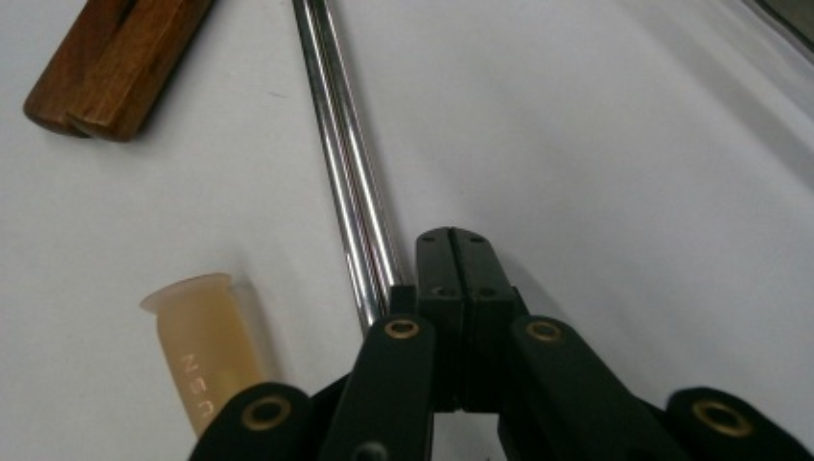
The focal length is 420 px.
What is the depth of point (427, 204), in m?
0.115
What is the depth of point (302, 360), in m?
0.108
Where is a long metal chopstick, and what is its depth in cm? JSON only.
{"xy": [375, 267], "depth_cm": 9.6}
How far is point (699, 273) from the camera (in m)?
0.109
